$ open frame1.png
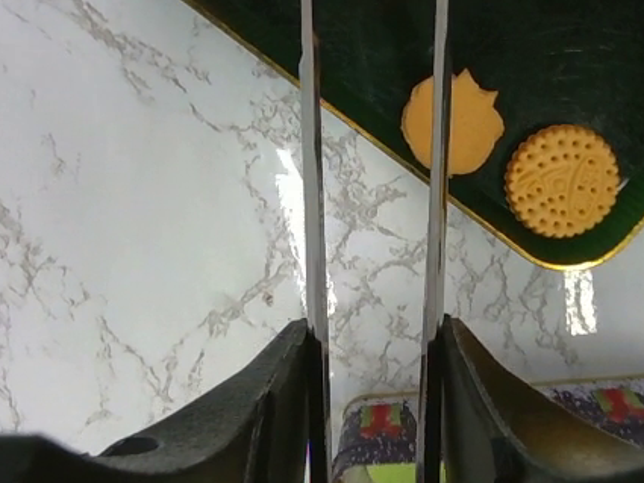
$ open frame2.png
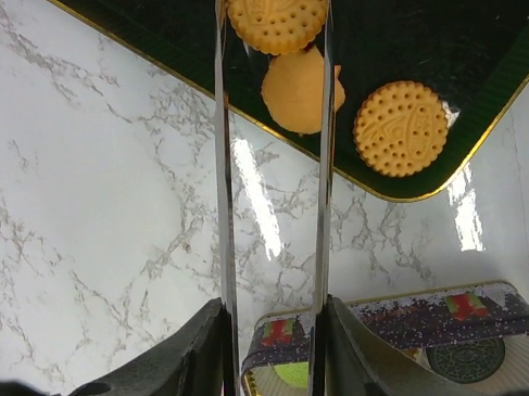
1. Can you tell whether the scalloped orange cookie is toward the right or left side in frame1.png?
right
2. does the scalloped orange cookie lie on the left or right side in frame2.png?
right
